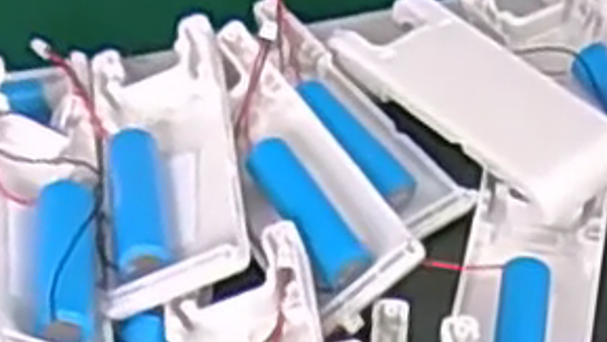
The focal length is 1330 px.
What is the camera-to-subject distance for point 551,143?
15.18 inches

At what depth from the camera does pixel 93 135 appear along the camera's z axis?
1.290 ft

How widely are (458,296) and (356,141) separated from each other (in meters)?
0.060

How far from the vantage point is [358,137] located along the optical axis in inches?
15.77

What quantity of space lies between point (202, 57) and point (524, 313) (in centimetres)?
12.5

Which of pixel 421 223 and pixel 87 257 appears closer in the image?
pixel 87 257

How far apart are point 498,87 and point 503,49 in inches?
0.59

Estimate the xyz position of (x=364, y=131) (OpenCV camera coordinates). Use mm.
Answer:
(18, -12, 404)

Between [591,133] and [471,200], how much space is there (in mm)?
40

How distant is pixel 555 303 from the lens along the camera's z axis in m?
0.368

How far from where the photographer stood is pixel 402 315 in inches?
14.18

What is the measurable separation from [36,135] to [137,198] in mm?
34

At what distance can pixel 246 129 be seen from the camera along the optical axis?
1.322 feet

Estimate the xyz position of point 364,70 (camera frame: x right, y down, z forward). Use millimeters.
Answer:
(19, -32, 422)

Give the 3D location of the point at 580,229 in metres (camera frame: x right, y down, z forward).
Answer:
(0.081, 0.017, 0.383)

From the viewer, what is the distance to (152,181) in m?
0.378

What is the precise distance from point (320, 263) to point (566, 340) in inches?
2.78

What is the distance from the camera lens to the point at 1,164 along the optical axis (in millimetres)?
366

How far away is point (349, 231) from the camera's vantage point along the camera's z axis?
0.366 meters
